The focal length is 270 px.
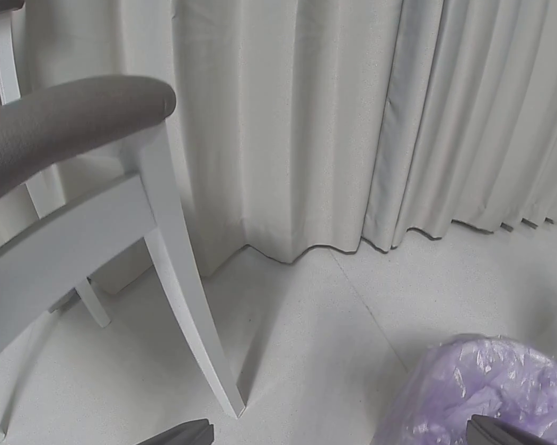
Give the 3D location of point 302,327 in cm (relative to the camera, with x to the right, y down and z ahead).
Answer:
(4.6, 21.2, 53.0)

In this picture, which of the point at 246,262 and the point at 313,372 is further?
the point at 246,262

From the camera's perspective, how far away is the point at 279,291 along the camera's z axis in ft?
2.05

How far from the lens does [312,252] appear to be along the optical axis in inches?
29.63

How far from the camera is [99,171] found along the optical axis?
1.672 feet

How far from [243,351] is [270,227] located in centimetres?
29.5

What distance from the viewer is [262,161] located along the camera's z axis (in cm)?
59.7

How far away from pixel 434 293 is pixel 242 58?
683 mm

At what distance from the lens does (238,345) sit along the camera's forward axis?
49.6 cm

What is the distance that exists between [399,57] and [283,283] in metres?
0.57

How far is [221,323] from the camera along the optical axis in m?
0.55

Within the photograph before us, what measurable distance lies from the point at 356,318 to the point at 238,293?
27.3cm

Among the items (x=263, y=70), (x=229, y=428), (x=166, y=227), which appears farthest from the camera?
(x=263, y=70)

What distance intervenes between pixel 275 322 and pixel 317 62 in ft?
1.71

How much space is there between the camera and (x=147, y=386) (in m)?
0.42

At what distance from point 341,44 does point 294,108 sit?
0.17m

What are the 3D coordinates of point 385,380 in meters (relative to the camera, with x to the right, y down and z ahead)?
(0.187, 0.281, 0.410)

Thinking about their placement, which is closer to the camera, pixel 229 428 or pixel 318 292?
pixel 229 428

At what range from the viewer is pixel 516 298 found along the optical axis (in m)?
0.56

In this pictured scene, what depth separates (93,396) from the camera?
399mm

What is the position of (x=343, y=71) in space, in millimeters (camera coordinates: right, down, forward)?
(119, -313, 534)

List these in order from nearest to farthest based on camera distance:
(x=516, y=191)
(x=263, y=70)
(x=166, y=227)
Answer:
(x=166, y=227) < (x=263, y=70) < (x=516, y=191)

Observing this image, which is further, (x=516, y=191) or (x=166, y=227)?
(x=516, y=191)
